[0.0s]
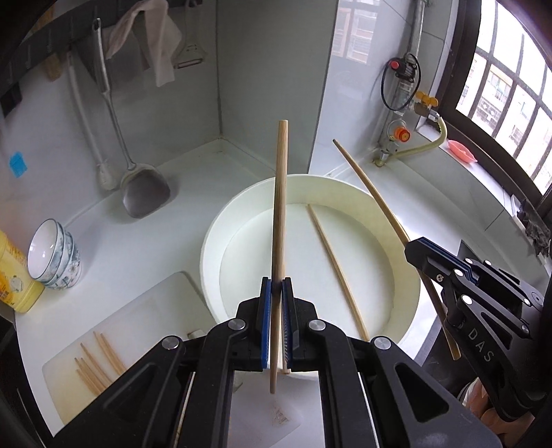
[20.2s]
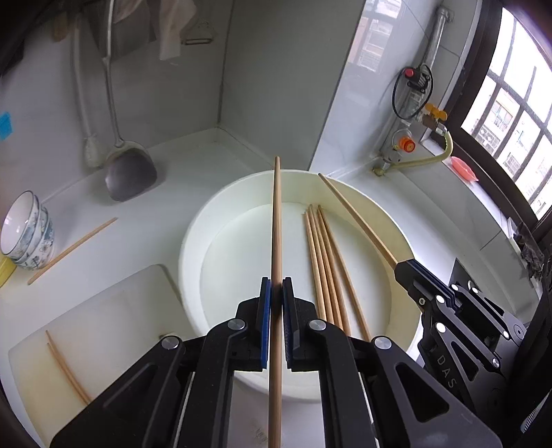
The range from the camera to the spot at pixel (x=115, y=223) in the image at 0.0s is 34.9 cm.
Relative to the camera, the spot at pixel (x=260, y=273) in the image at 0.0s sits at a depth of 29.1 cm.
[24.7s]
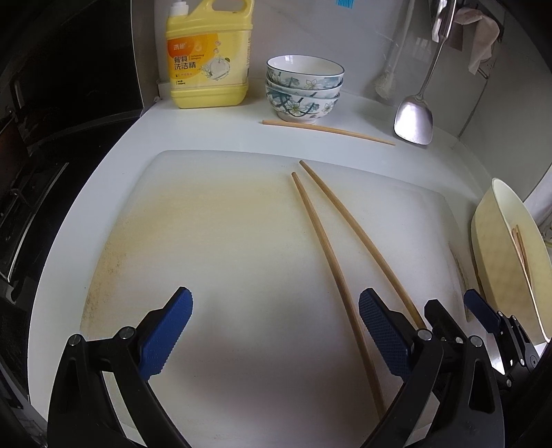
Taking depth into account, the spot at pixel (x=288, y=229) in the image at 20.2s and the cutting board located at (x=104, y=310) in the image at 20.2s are 28.5 cm apart.
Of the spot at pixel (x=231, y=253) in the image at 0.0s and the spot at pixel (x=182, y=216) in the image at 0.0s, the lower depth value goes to the spot at pixel (x=231, y=253) in the image at 0.0s.
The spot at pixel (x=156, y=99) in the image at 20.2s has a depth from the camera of 29.5 cm.
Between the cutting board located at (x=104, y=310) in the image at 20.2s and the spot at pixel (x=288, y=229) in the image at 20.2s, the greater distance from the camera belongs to the spot at pixel (x=288, y=229) in the image at 20.2s.
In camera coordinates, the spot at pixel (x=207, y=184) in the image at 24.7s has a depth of 19.4 cm.
